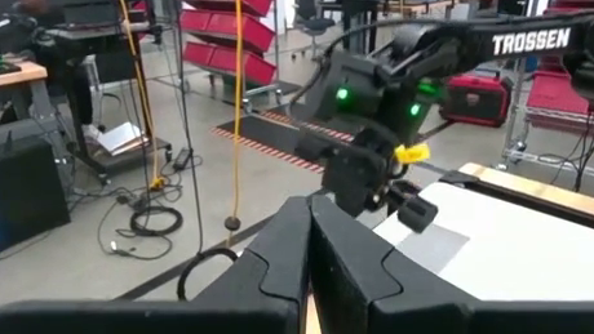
Are the camera and pixel (513,292) separated by more than 1.3 meters? Yes or no? no
Range to pixel (504,112)? (Unit: m) 3.30 meters
depth of pixel (137,167)
(Unit: m) 2.88 meters
